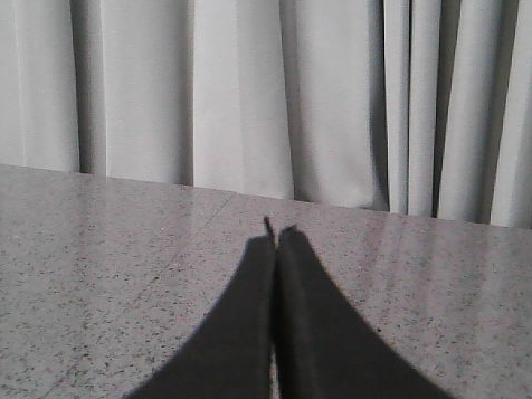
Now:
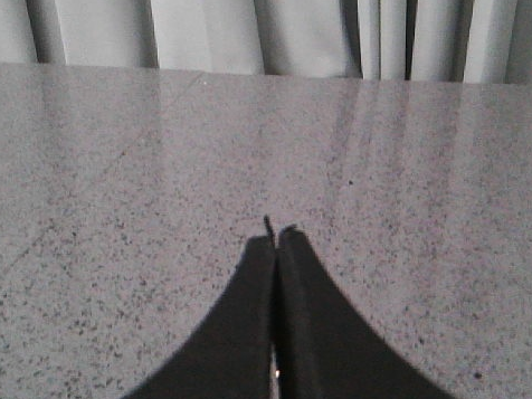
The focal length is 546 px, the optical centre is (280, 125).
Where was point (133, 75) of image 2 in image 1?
[169, 191]
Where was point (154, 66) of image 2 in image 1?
[190, 185]
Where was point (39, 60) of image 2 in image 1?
[82, 172]
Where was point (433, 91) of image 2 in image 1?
[459, 231]
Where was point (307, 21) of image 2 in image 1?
[338, 152]
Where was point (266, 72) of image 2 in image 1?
[296, 198]
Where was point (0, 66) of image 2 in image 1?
[45, 174]
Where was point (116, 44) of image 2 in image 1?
[156, 160]
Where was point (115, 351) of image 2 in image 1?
out of view
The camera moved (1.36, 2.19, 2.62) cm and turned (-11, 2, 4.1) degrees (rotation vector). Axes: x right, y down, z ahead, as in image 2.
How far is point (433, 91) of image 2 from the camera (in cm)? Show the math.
In image 1: (459, 231)
Lens distortion: small
With the camera's turn undone = (459, 231) rotated by (11, -2, -4.1) degrees = (439, 112)
Disparity in y = 112 - 91 = 21 px
Pixels from centre = 112 - 125 = -13 px
Depth = (focal length · move down - pixels from centre · move ahead) / disparity = (546 · 2.19 - (-13) · 2.62) / 21 = (1195.74 - (-34.06)) / 21 = 1229.8 / 21 = 58.6 cm
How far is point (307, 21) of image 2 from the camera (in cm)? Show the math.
In image 1: (338, 152)
Lens distortion: small
With the camera's turn undone = (338, 152) rotated by (11, -2, -4.1) degrees = (317, 43)
Disparity in y = 43 - 21 = 22 px
Pixels from centre = 43 - 125 = -82 px
Depth = (focal length · move down - pixels from centre · move ahead) / disparity = (546 · 2.19 - (-82) · 2.62) / 22 = (1195.74 - (-214.84)) / 22 = 1410.58 / 22 = 64.1 cm
